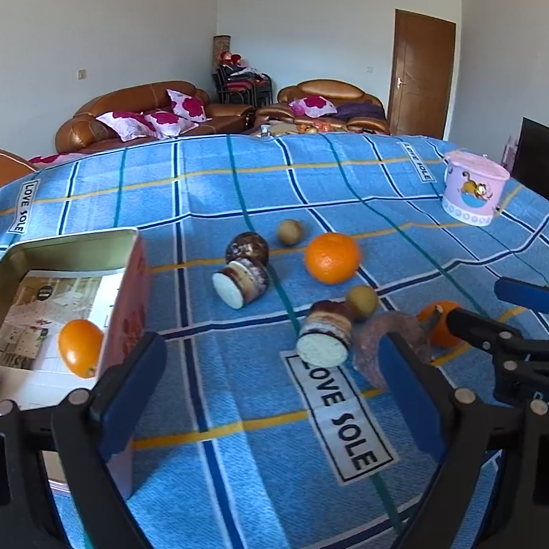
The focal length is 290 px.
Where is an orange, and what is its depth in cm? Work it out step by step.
Position in the image: (333, 257)
Opposite edges: (304, 258), (360, 258)
Apparent size = 360 − 304 = 56 px
True size ≈ 4.7 cm
Distance from the camera = focal length × true size ÷ apparent size = 290 × 4.7 ÷ 56 = 24.3 cm
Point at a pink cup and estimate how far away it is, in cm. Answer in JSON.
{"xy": [475, 181], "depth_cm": 31.4}
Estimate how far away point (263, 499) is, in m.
0.11
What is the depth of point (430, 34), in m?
2.74
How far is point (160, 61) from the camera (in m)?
2.72
